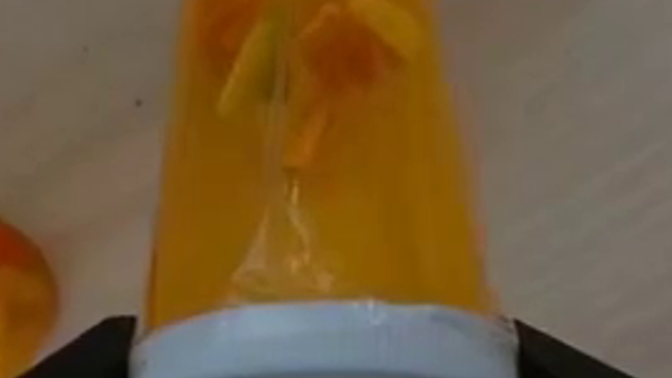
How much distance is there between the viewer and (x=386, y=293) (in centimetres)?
8.4

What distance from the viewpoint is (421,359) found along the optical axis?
0.081m

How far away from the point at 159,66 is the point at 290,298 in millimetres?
83

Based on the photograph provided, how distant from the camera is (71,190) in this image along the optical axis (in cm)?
16.1

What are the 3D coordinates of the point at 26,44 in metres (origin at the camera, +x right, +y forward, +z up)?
(-0.059, 0.151, 0.028)

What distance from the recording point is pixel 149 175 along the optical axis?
0.159m

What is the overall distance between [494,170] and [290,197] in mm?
77

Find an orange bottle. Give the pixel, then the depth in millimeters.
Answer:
(318,162), 93 millimeters

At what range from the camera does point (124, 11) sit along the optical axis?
0.489 feet

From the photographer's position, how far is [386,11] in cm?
10.9

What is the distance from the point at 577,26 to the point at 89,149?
0.094 m

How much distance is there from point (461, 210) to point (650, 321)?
86mm

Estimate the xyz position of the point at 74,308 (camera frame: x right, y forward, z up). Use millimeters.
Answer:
(-56, 169, -26)

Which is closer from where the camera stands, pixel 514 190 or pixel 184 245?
pixel 184 245

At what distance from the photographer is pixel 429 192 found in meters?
0.096

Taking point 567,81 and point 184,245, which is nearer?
point 184,245

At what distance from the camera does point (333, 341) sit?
80 millimetres
